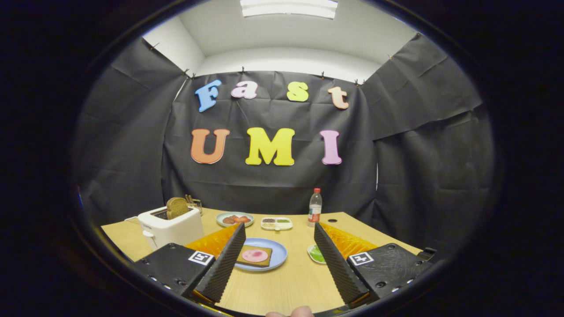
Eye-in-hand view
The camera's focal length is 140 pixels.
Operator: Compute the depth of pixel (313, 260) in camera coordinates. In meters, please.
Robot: about 0.346 m
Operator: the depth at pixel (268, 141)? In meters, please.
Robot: about 1.021 m
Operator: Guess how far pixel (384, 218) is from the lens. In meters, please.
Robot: about 0.786 m
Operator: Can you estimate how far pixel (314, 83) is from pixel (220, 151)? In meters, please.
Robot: about 1.039 m
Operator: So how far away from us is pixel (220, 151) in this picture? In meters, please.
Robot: about 0.969 m
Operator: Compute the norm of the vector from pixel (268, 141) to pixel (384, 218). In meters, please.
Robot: about 1.119 m
